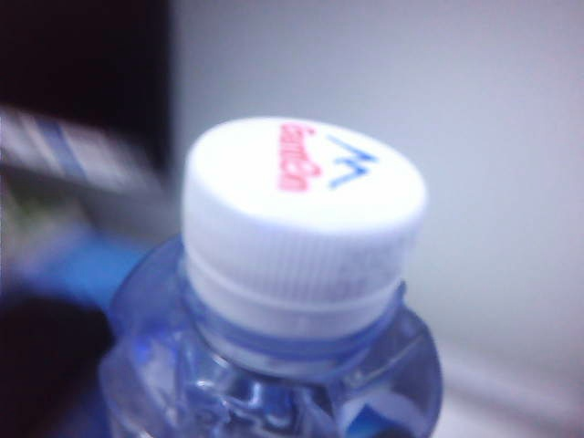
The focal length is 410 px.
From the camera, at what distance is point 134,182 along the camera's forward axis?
23.4 centimetres

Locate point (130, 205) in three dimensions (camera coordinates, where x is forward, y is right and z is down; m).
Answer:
(0.357, -0.143, -0.010)

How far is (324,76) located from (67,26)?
0.139 m

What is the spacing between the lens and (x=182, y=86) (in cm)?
29.1

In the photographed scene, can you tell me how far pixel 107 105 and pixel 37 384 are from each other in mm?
153

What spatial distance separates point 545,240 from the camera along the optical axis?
0.860 ft

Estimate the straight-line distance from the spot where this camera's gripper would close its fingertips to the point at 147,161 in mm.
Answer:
165

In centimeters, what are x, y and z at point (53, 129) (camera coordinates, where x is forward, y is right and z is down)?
(22.4, -13.1, -4.8)

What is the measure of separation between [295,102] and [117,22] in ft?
0.378

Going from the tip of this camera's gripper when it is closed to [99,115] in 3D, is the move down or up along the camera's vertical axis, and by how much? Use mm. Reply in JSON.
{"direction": "up", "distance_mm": 90}

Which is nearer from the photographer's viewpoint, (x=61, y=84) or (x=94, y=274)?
(x=61, y=84)

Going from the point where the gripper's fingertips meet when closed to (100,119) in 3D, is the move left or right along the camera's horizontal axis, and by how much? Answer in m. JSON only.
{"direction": "left", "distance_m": 0.093}

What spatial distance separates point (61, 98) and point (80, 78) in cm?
1.7

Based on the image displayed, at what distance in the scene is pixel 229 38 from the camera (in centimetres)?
26.4

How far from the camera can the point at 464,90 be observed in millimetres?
238

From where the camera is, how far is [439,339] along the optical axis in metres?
0.320

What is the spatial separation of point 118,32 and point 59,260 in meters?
0.196

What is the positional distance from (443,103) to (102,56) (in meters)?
0.185

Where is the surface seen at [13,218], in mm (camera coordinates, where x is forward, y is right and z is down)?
(323, -221, 1)

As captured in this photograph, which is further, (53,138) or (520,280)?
(520,280)

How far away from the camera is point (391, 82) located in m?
0.247

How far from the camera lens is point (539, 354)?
0.296 metres

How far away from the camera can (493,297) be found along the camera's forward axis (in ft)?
0.952

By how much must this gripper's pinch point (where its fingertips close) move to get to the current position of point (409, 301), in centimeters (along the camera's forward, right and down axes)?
(21.8, 9.4, 2.6)

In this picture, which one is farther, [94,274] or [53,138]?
[94,274]
